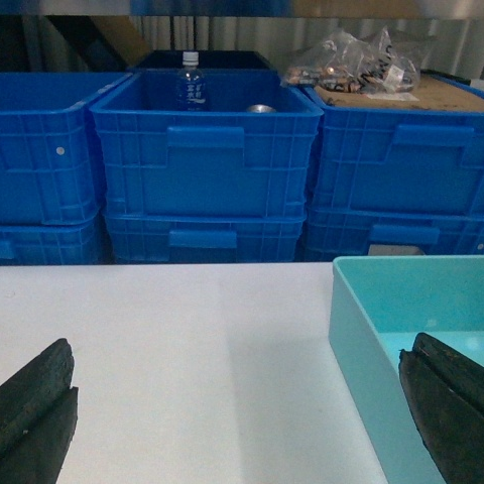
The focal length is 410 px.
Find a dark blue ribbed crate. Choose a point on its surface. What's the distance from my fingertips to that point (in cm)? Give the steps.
Where the fingertips would meet: pixel (242, 344), depth ≈ 10.0 cm
Dark blue ribbed crate: pixel (380, 160), depth ≈ 60.7 cm
Forward = object depth − fingertip depth = 60.7 − 10.0 = 50.7 cm
Right of the fingertips ≈ 25.0 cm
Down from the fingertips ≈ -16.1 cm
Distance = √(forward² + right² + down²) = √(50.7² + 25.0² + (-16.1)²) = 58.8 cm
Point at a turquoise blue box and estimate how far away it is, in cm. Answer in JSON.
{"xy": [476, 317], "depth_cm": 45.9}
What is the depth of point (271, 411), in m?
0.379
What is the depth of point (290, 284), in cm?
55.7
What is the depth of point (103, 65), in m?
1.322
